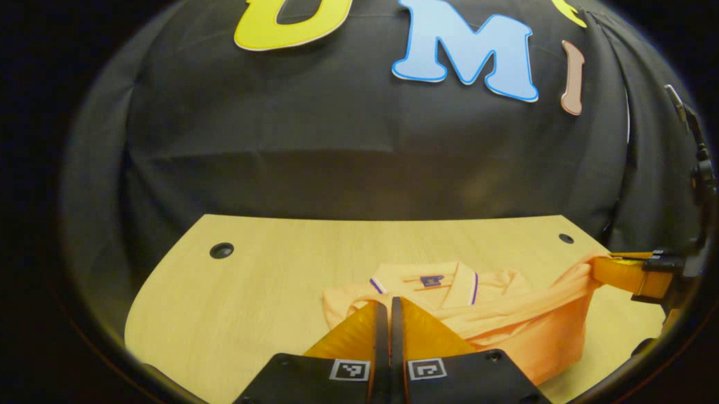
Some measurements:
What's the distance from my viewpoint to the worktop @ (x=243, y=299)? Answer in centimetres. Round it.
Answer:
29 centimetres
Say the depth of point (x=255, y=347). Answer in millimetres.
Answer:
212 millimetres
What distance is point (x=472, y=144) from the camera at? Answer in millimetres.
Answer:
461 millimetres
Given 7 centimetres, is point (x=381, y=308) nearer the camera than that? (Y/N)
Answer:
N
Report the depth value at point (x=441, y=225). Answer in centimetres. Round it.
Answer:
52 centimetres
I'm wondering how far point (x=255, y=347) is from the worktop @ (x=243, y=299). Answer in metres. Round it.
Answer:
0.10 metres
